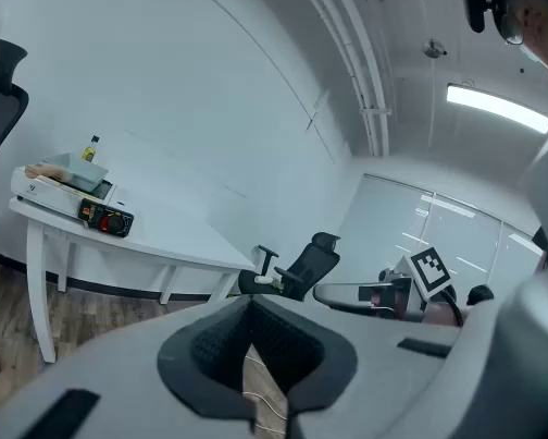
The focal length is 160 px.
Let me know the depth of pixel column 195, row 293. Seen from the camera, pixel column 195, row 293 lies at a depth of 133.9 cm.
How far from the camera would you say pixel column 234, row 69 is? Pixel column 234, row 69 is at a depth of 88.9 cm.
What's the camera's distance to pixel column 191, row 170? The camera sees pixel column 191, row 170 at a depth of 96.3 cm.
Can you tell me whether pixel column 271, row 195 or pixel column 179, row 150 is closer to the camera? Looking at pixel column 271, row 195 and pixel column 179, row 150, the camera sits closer to pixel column 179, row 150.
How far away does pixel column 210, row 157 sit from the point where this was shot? Pixel column 210, row 157 is at a depth of 102.6 cm.
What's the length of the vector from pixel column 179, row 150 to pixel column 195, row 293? The distance of pixel column 179, row 150 from pixel column 195, row 293 is about 123.4 cm.
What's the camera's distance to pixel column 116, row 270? Pixel column 116, row 270 has a depth from the camera of 77.6 cm.
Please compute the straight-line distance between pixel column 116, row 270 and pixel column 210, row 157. The distance of pixel column 116, row 270 from pixel column 210, row 157 is about 102.5 cm.
